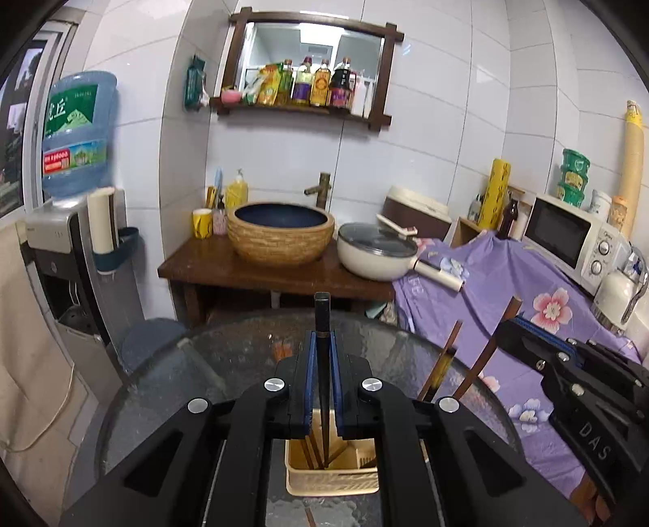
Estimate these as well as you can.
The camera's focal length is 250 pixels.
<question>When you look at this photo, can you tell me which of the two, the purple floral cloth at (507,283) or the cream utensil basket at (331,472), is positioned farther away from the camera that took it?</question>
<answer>purple floral cloth</answer>
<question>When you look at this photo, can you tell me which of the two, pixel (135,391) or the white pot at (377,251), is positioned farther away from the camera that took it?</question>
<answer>white pot at (377,251)</answer>
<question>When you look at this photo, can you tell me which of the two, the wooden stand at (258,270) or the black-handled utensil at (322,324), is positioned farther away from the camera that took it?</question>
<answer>wooden stand</answer>
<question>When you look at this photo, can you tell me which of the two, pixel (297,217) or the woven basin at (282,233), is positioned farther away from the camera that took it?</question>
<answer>pixel (297,217)</answer>
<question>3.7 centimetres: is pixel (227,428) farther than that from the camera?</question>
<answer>yes</answer>
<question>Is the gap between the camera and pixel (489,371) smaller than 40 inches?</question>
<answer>yes</answer>
